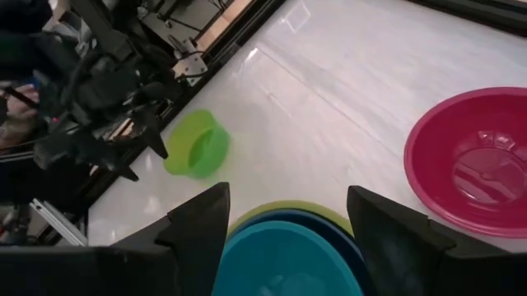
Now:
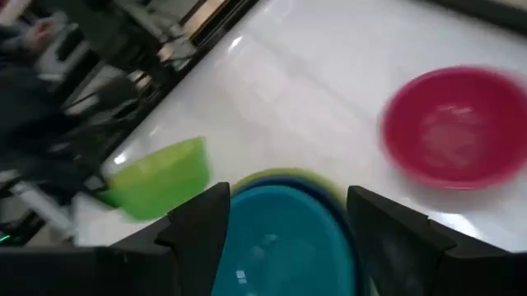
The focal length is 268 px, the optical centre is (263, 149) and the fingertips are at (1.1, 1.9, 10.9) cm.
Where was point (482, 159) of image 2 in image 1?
[520, 201]
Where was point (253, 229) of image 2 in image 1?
[259, 269]
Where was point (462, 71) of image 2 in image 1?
[505, 94]
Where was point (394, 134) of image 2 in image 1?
[420, 162]
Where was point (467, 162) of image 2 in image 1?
[502, 201]
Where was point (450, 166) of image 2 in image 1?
[480, 203]
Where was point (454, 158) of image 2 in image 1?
[486, 194]
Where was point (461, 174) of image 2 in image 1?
[492, 215]
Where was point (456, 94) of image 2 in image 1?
[496, 119]
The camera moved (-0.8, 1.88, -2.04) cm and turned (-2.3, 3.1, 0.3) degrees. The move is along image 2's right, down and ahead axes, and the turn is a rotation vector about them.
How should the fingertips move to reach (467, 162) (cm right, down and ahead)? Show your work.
Same point in image 1: (502, 201)
Lens distortion: small
Corrected for the turn = (502, 201) rotated by (2.3, -3.1, -0.3) degrees = (476, 187)
Parallax in y = 187 - 162 = 25 px
Pixels from centre = 187 - 149 = 38 px
Depth = (focal length * move down - pixels from centre * move ahead) / parallax = (268 * 1.88 - 38 * (-2.04)) / 25 = (503.84 - (-77.52)) / 25 = 581.36 / 25 = 23.3 cm
Right of the camera ~ 17.9 cm
Down from the camera ~ 1.2 cm
From the fingertips = (right, down, depth) - fingertips = (17.9, 1.2, 23.3) - (1.1, 1.9, 10.9) = (16.8, -0.7, 12.4) cm
Between the fingers? no
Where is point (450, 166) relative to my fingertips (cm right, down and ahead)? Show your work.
Same point in image 1: (480, 203)
Lens distortion: small
Corrected for the turn = (480, 203) rotated by (2.3, -3.1, -0.3) degrees = (456, 189)
Parallax in y = 189 - 166 = 23 px
Pixels from centre = 189 - 149 = 40 px
Depth = (focal length * move down - pixels from centre * move ahead) / parallax = (268 * 1.88 - 40 * (-2.04)) / 23 = (503.84 - (-81.6)) / 23 = 585.44 / 23 = 25.5 cm
Right of the camera ~ 18.0 cm
Down from the camera ~ 1.7 cm
From the fingertips = (right, down, depth) - fingertips = (18.0, 1.7, 25.5) - (1.1, 1.9, 10.9) = (16.9, -0.2, 14.6) cm
Between the fingers? no
